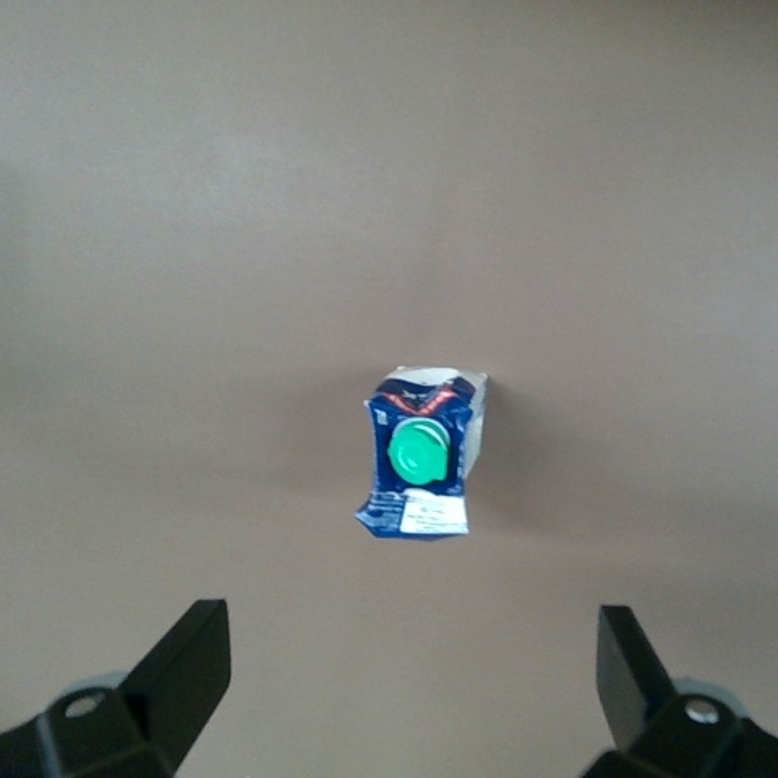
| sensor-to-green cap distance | 33 cm. |
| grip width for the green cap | 3 cm. |
